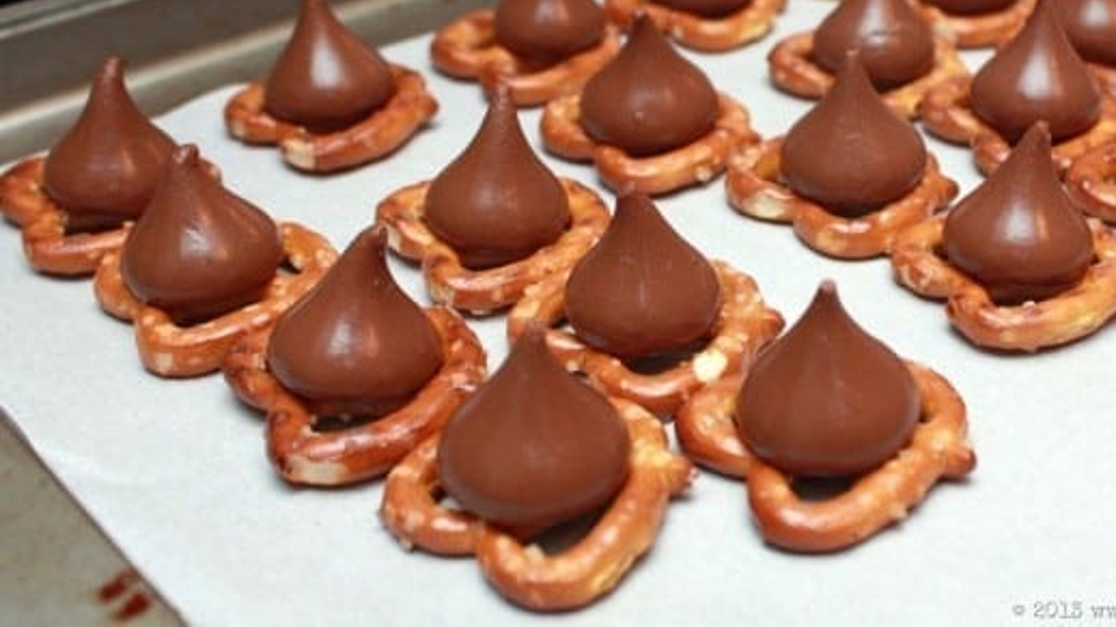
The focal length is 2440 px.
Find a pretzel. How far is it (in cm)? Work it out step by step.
Pixel: (528, 559)
Edge pixels: (395, 537), (688, 485)
Size in the image = sqrt((688 - 395)**2 + (537 - 485)**2) = 298 px
Actual size ~ 3.5 cm
Distance = focal length * actual size / size in the image = 2440 * 3.5 / 298 = 28.7 cm
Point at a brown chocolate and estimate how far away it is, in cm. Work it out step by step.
Pixel: (533, 444)
Edge pixels: (442, 485), (612, 408)
Size in the image = sqrt((612 - 442)**2 + (485 - 408)**2) = 187 px
Actual size ~ 2.2 cm
Distance = focal length * actual size / size in the image = 2440 * 2.2 / 187 = 28.7 cm
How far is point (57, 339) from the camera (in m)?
0.333
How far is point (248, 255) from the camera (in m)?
0.329
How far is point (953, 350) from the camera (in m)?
0.327
